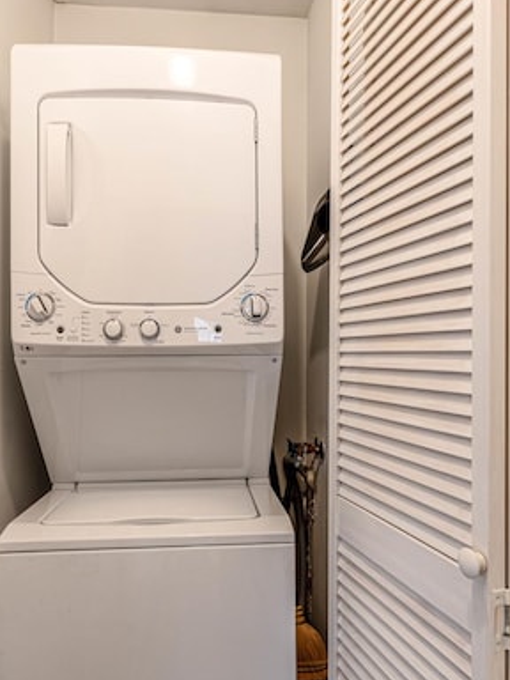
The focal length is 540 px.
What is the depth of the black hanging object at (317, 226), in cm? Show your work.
Opposite edges: (322, 193), (318, 268)
Physical span ≈ 22.4 cm
Span in the image = √((322 − 318)² + (268 − 193)²) = 75 px
Depth = focal length × physical span ÷ span in the image = 540 × 22.4 ÷ 75 = 161.3 cm
